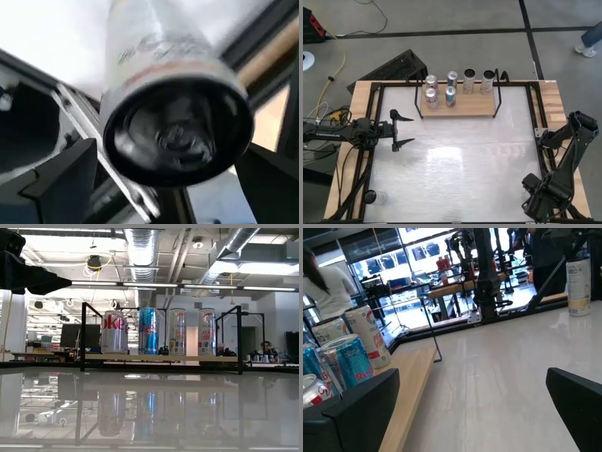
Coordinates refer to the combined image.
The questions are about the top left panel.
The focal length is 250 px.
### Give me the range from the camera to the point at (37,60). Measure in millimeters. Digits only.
235

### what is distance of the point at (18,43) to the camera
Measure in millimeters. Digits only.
222

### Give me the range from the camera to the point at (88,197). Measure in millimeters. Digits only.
95

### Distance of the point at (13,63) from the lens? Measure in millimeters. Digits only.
230

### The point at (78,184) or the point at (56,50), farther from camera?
point at (56,50)

